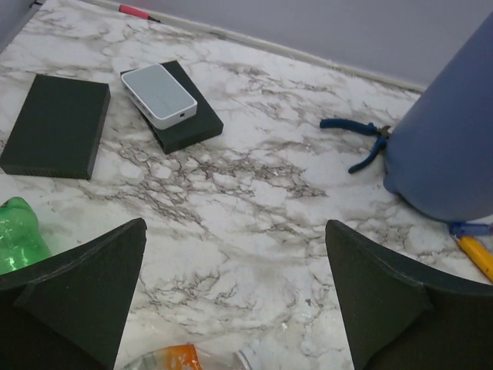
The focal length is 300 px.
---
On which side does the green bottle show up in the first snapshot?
left
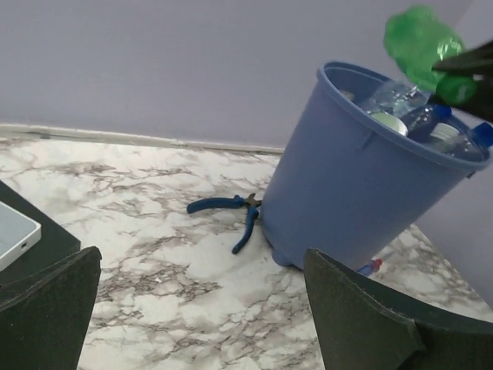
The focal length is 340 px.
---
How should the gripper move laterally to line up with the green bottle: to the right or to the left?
right
